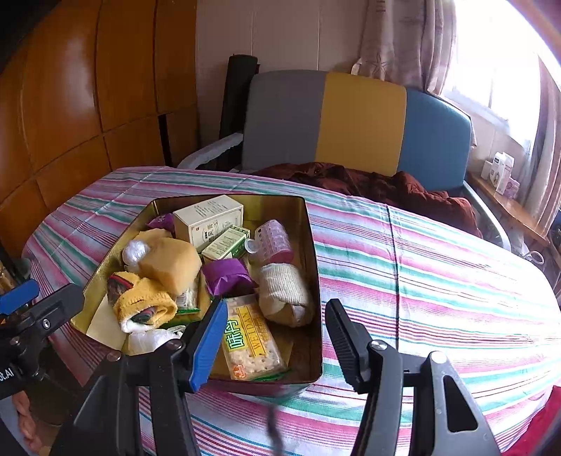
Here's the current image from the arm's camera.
**Question:** If you measured from the camera, would the striped tablecloth @ column 421, row 274 or pixel column 174, row 81 be closer?
(A) the striped tablecloth @ column 421, row 274 (B) pixel column 174, row 81
**Answer:** A

**Question:** If you measured from the camera, would the cracker packet @ column 250, row 340 or the dark red garment @ column 368, row 182 be closer?
(A) the cracker packet (B) the dark red garment
**Answer:** A

**Question:** If you measured from the camera, would pixel column 107, row 155 or pixel column 212, row 77 be closer?
(A) pixel column 107, row 155 (B) pixel column 212, row 77
**Answer:** A

**Question:** If you measured from the camera, would pixel column 399, row 360 or pixel column 242, row 384 be closer?
(A) pixel column 242, row 384 (B) pixel column 399, row 360
**Answer:** B

**Question:** If you measured from the camera, would pixel column 392, row 124 or pixel column 397, row 212 be closer?
(A) pixel column 397, row 212 (B) pixel column 392, row 124
**Answer:** A

**Question:** How much is the distance from the striped tablecloth @ column 421, row 274 to pixel column 392, row 124?
(A) 767 millimeters (B) 365 millimeters
**Answer:** A

